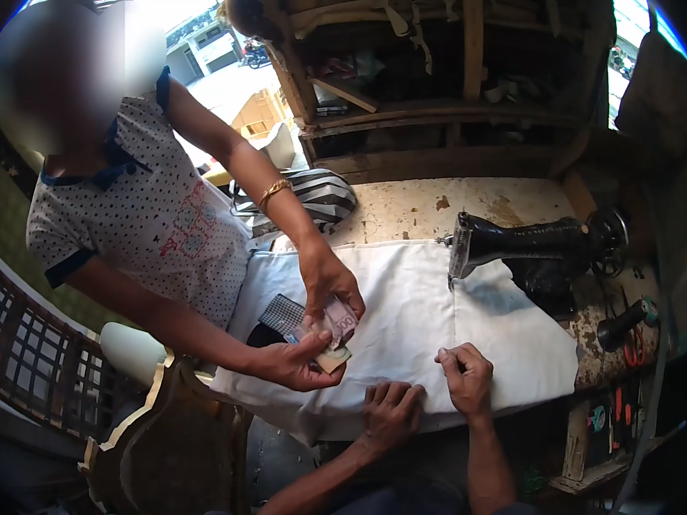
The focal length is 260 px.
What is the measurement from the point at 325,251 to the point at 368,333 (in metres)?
0.23

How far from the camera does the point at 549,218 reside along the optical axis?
20.28 inches

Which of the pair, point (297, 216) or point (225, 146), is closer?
point (297, 216)

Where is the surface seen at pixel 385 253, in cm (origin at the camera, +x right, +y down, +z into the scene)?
(9.1, -1.0, 57.3)

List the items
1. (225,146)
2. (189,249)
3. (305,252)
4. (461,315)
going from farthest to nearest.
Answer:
(461,315) → (189,249) → (225,146) → (305,252)

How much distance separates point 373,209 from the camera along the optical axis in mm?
668

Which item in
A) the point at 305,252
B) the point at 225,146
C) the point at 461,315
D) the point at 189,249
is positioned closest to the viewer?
the point at 305,252

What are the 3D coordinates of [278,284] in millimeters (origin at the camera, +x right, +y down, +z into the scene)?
(-150, 62, 599)

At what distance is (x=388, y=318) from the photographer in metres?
0.49

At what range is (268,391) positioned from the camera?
0.46 m

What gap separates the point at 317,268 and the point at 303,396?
10.41 inches

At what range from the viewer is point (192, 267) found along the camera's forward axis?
457 mm

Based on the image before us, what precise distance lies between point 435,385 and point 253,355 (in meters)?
0.31

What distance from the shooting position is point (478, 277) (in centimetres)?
49.2

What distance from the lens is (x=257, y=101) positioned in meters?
2.47

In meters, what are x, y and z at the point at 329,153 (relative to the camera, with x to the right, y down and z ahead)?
(-0.043, -0.336, 0.803)

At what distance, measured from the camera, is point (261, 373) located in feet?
0.96

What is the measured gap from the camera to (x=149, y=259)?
35.2cm

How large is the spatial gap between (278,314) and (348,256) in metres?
0.20

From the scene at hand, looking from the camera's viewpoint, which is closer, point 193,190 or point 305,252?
point 305,252

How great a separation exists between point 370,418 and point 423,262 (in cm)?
32.5

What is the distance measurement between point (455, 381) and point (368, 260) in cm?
31.7

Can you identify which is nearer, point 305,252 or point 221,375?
point 305,252
